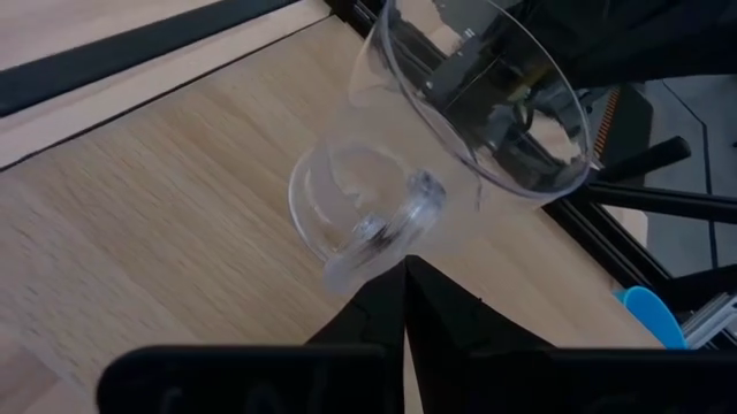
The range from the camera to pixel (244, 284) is 5.3 inches.
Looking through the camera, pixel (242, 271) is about 5.3 inches away.
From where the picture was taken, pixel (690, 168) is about 117.3 inches away.
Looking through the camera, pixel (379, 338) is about 2.4 inches away.
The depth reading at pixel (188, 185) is 5.4 inches.
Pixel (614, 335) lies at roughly 9.5 inches from the camera.
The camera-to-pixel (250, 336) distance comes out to 5.0 inches.
